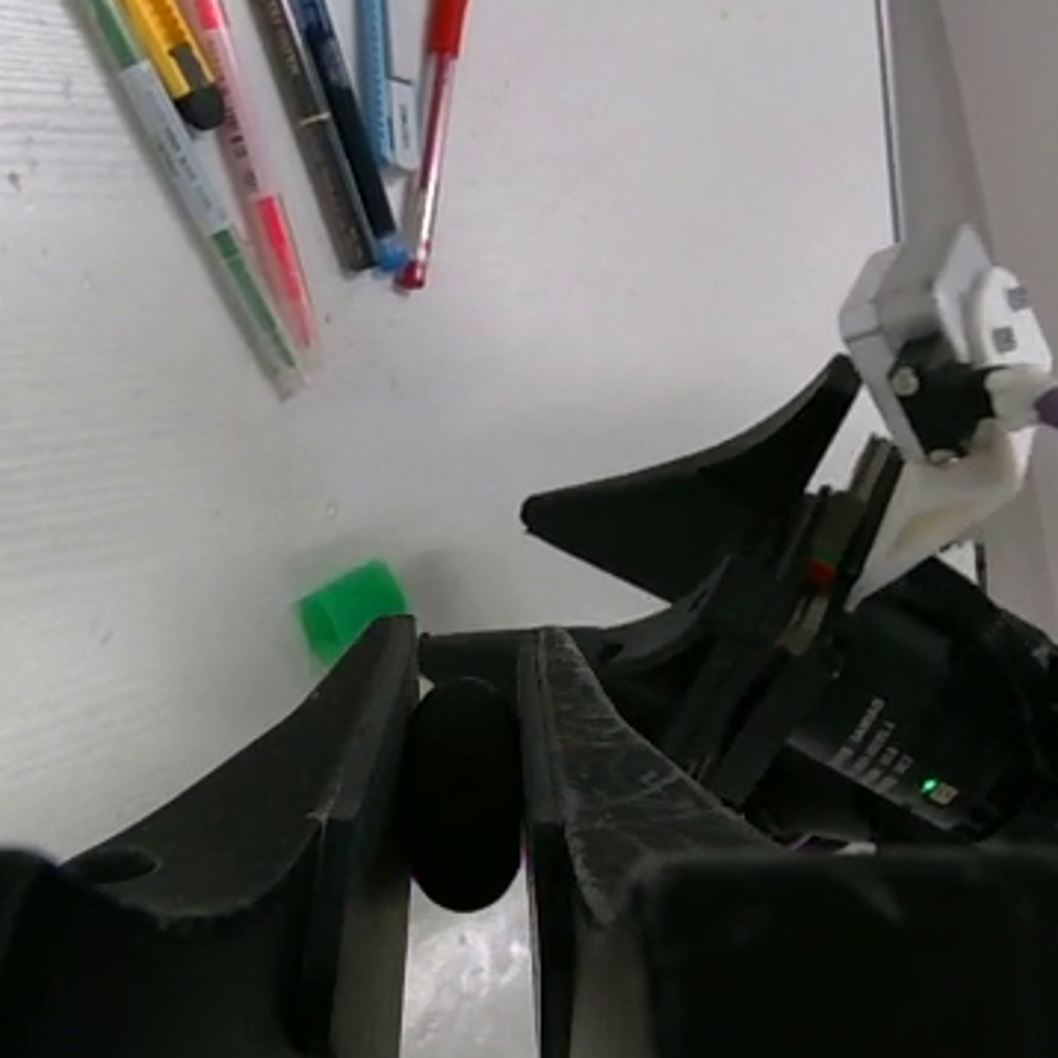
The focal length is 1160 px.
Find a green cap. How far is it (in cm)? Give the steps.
Pixel: (367, 592)
Opposite edges: (306, 638), (395, 579)
Apparent size = sqrt((395 - 306)^2 + (638 - 579)^2) = 107 px
True size ≈ 3.5 cm
Depth = focal length * true size / apparent size = 1160 * 3.5 / 107 = 37.9 cm
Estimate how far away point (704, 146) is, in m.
0.532
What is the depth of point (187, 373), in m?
0.327
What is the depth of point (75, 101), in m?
0.302
